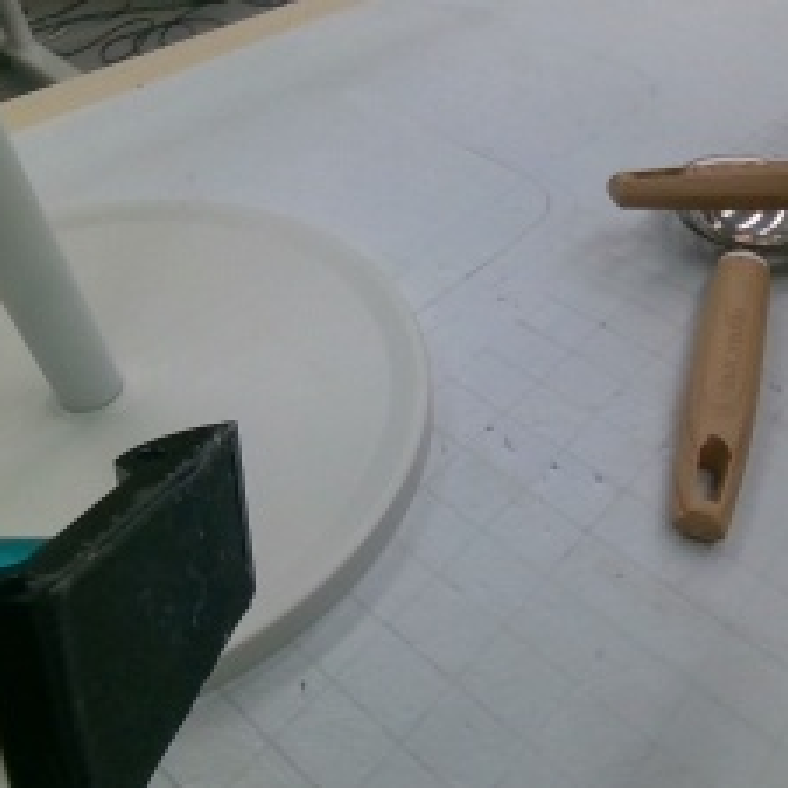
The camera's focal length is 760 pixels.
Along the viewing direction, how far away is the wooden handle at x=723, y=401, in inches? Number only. 9.3
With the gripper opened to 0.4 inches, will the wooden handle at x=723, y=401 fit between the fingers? No.
